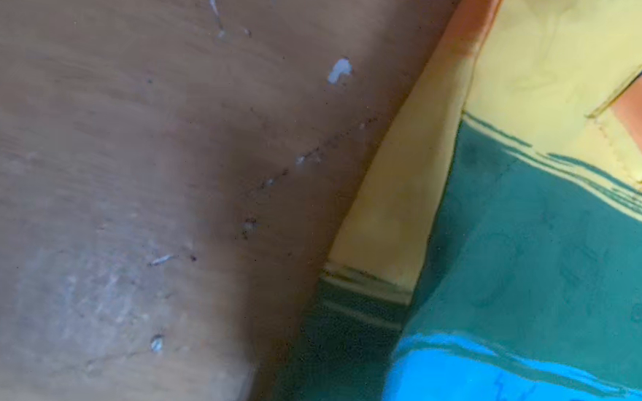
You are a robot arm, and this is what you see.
**Can you tell how far pixel <246, 259> is from the camera?
a: 0.059 metres
b: 0.012 metres
c: 0.129 metres
d: 0.027 metres**
c

**What depth would a depth sensor at the camera report for pixel <532, 76>?
a: 0.118 metres
b: 0.067 metres
c: 0.038 metres**
a

**What is the distance between the camera and pixel <410, 369>?
a: 0.067 metres
b: 0.525 metres
c: 0.133 metres
d: 0.265 metres**
c

